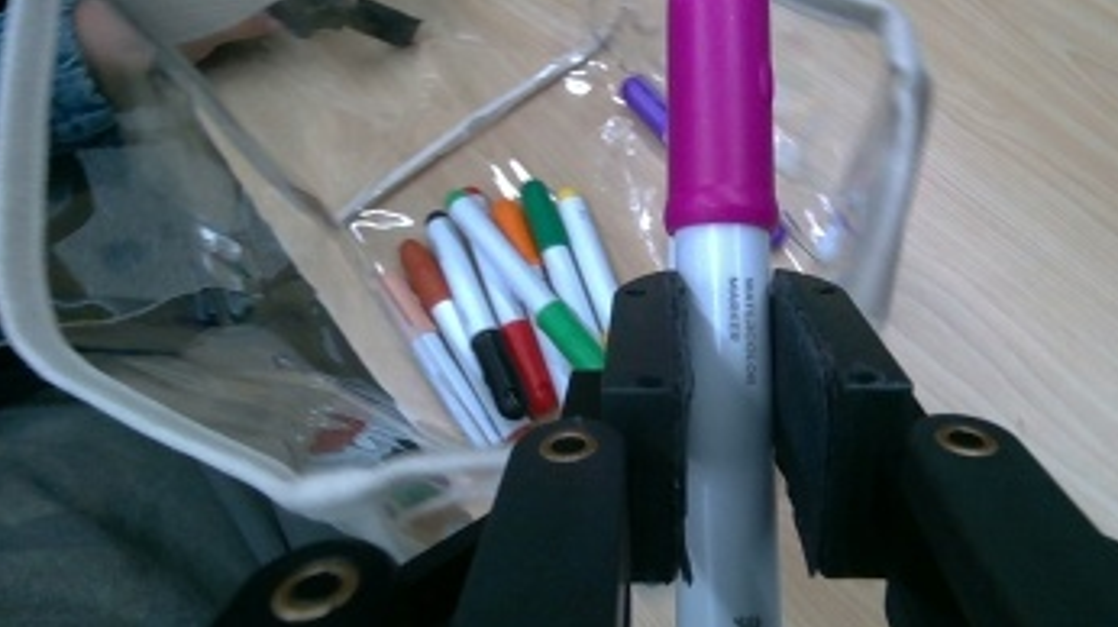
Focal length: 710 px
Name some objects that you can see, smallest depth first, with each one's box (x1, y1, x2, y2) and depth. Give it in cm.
- red marker: [469, 187, 559, 420]; 33.5 cm
- green marker: [446, 191, 604, 372]; 33.7 cm
- black marker: [427, 210, 527, 420]; 35.8 cm
- yellow marker: [556, 187, 617, 336]; 35.8 cm
- green marker: [520, 181, 604, 336]; 36.9 cm
- orange marker: [491, 197, 543, 268]; 37.3 cm
- red marker: [469, 178, 569, 394]; 37.5 cm
- purple marker: [620, 74, 669, 145]; 40.1 cm

